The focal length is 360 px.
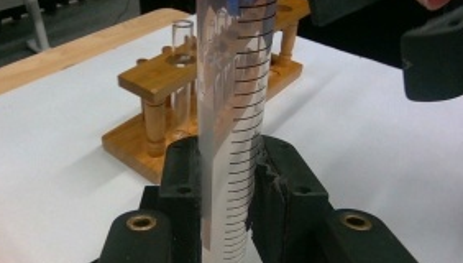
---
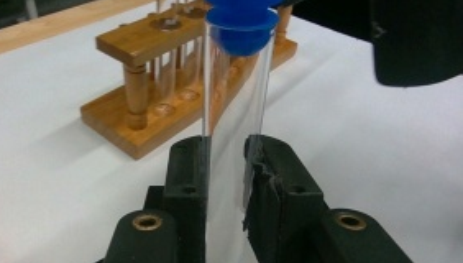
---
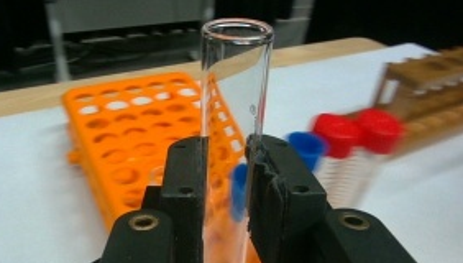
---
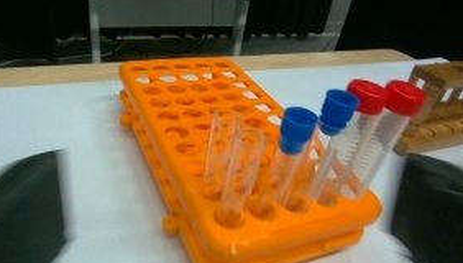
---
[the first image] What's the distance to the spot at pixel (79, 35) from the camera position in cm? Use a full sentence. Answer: The range from the camera to the spot at pixel (79, 35) is 190.7 cm.
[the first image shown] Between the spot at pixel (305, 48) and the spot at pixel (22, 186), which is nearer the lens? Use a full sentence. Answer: Between the spot at pixel (22, 186) and the spot at pixel (305, 48), the one more in the foreground is the spot at pixel (22, 186).
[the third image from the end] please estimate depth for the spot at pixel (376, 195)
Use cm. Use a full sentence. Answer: The camera depth at the spot at pixel (376, 195) is 26.7 cm.
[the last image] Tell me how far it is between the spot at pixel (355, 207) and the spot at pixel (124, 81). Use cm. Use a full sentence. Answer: The estimated distance from the spot at pixel (124, 81) to the spot at pixel (355, 207) is 22.6 cm.
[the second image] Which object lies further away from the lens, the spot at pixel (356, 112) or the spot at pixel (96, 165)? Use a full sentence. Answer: Looking at the spot at pixel (356, 112) and the spot at pixel (96, 165), the one further back is the spot at pixel (356, 112).
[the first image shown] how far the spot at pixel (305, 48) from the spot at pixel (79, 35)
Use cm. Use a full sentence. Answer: The 3D distance between the spot at pixel (305, 48) and the spot at pixel (79, 35) comes to 173.7 cm.
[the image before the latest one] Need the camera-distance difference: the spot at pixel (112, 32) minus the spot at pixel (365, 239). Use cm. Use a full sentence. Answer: Subtracting the depth of the spot at pixel (365, 239) from that of the spot at pixel (112, 32) gives 208.6 cm.
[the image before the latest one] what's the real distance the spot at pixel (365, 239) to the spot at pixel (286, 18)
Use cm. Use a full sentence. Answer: The segment joining the spot at pixel (365, 239) and the spot at pixel (286, 18) has a length of 283.5 cm.
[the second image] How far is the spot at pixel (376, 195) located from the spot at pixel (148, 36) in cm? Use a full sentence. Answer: A string stretched from the spot at pixel (376, 195) to the spot at pixel (148, 36) would measure 19.4 cm.
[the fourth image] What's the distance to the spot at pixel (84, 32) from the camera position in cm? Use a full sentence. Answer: The z-distance from the camera to the spot at pixel (84, 32) is 206.1 cm.
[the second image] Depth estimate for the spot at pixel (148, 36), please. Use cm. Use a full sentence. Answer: The camera is separated from the spot at pixel (148, 36) by 22.6 cm.
